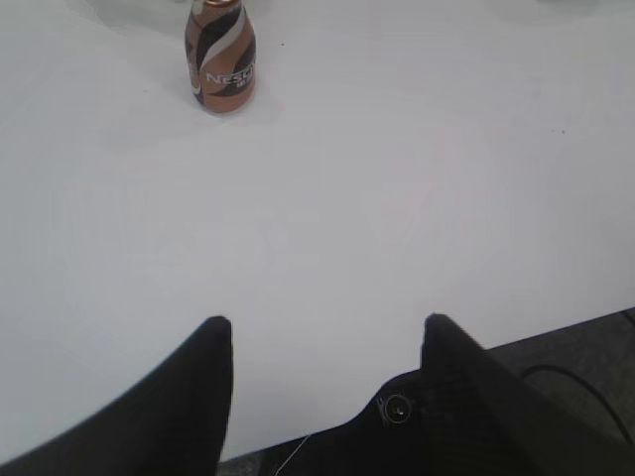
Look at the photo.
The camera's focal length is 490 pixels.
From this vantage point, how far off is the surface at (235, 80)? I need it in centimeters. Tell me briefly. That's 39.8 centimeters.
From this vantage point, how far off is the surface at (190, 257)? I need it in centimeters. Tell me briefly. That's 40.9 centimeters.
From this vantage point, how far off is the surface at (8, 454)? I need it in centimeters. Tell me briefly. That's 35.1 centimeters.
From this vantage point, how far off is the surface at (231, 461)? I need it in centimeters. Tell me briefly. That's 37.9 centimeters.
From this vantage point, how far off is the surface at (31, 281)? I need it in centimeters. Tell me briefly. That's 38.5 centimeters.
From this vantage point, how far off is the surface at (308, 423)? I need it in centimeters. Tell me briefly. That's 38.8 centimeters.
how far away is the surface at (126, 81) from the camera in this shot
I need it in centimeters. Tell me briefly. It's about 44.4 centimeters away.
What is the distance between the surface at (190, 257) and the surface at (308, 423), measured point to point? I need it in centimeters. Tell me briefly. 16.5 centimeters or so.
